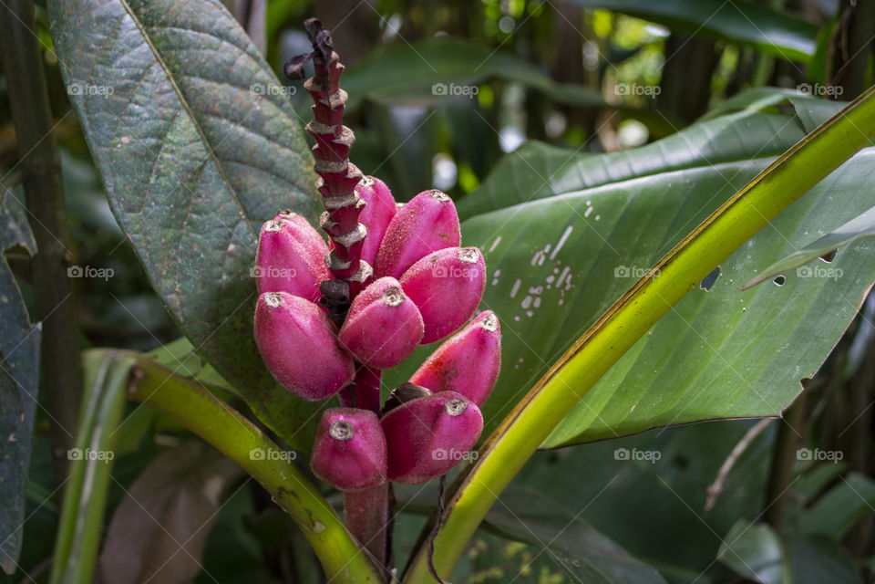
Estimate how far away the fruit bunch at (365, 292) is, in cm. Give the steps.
Edges: (308, 21), (385, 565)
Physical size ≈ 35.3 cm
Apparent size = √((385 - 308)² + (565 - 21)²) = 549 px
Focal length ≈ 710 px
Depth = focal length · physical size / apparent size = 710 · 35.3 / 549 = 45.7 cm
